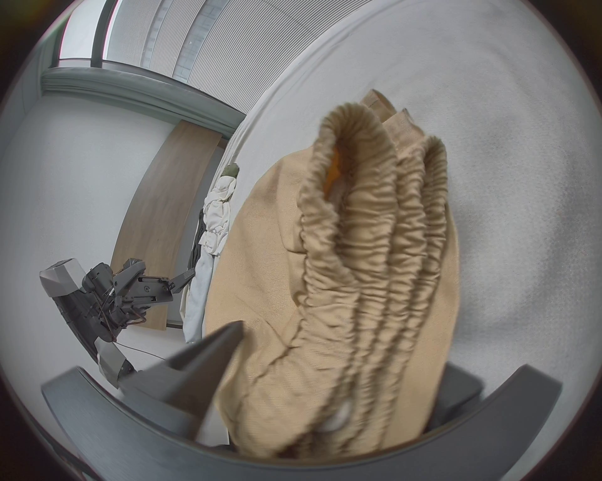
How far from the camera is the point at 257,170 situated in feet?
1.023

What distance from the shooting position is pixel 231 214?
38.8 cm

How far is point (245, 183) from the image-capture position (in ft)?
1.177

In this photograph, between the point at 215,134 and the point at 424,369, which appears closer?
the point at 424,369

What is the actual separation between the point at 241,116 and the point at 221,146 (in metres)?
0.299

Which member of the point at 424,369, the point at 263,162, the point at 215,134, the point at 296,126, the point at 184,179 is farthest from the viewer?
the point at 215,134

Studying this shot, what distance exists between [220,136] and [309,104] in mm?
1331

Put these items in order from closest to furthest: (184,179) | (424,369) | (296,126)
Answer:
(424,369), (296,126), (184,179)

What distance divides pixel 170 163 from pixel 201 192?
32.4 cm

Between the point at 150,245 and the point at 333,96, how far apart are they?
1102 mm

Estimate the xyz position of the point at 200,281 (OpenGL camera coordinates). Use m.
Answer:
(-0.303, -0.119, -0.437)

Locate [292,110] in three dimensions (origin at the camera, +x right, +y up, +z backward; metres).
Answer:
(-0.016, 0.257, -0.264)

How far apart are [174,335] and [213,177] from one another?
3.581 feet

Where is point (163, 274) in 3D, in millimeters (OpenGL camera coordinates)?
(-792, -190, -756)

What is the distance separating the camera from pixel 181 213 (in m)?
0.879

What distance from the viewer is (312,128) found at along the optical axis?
18.6 centimetres

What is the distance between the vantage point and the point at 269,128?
339 millimetres

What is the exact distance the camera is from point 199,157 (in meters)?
1.009

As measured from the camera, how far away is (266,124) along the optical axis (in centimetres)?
37.5

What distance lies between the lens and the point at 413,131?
0.073 m

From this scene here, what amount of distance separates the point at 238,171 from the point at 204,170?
815mm

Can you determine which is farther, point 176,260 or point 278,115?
point 176,260

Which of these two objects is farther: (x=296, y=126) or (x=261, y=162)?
(x=261, y=162)
